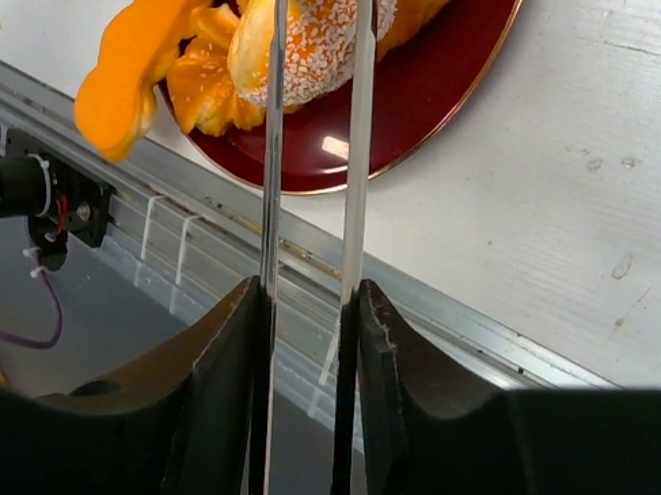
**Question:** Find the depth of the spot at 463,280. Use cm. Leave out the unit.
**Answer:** 31.3

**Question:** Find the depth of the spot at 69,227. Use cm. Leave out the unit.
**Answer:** 55.3

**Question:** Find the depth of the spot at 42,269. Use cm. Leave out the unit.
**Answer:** 60.8

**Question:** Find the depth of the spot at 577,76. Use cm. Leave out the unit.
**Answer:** 26.0

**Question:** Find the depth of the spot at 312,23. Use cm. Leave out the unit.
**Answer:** 16.3

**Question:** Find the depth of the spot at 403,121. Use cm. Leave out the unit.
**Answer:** 31.2

